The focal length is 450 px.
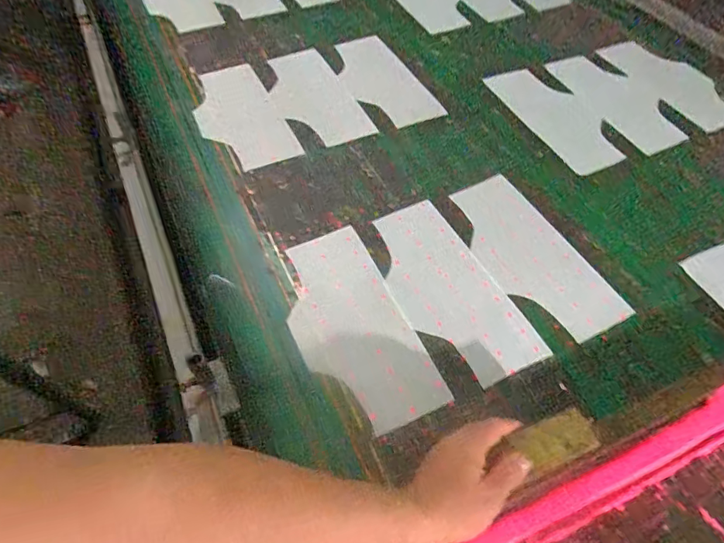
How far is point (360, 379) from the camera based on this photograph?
1.930ft

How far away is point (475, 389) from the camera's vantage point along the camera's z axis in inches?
22.78

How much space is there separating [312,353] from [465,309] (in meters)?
0.226

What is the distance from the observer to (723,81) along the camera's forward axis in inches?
48.51

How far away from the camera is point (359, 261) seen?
680 mm

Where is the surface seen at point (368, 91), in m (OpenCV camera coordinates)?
(0.017, -0.489, 1.224)

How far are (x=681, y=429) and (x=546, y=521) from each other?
21.2 cm

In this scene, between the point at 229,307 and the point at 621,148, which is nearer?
the point at 229,307

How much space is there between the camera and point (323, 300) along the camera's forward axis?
646mm

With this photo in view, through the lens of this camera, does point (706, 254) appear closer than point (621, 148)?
Yes

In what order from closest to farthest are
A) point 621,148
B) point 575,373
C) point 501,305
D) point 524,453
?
point 524,453 < point 575,373 < point 501,305 < point 621,148

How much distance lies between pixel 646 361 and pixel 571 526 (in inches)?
9.62

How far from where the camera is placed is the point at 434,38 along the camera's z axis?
1.166 meters

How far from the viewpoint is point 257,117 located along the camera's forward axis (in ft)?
3.902

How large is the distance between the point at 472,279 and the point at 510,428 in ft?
0.826

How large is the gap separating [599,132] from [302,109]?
72.4 cm

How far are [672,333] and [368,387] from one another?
1.407ft

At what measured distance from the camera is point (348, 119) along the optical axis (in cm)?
132.8

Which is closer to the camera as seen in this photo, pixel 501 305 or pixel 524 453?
pixel 524 453

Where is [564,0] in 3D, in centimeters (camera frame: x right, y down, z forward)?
(59.7, -79.8, 132.6)

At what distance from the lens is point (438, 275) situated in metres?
0.679

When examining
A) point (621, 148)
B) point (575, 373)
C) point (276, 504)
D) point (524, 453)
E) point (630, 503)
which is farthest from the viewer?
point (621, 148)

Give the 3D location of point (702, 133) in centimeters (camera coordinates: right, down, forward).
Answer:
(69.6, -28.2, 92.2)
